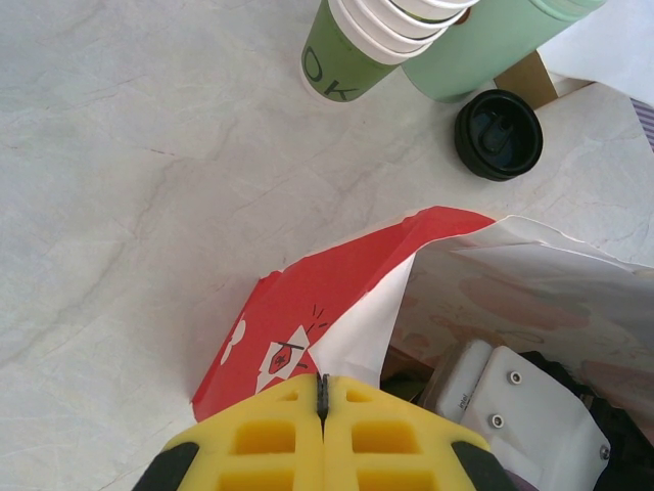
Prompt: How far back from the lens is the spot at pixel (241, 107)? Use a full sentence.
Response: The spot at pixel (241, 107) lies at roughly 33.6 centimetres from the camera.

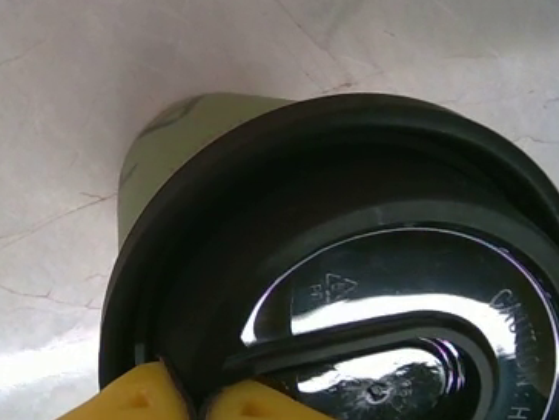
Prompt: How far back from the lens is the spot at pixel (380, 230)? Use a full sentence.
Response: The spot at pixel (380, 230) lies at roughly 8.5 centimetres from the camera.

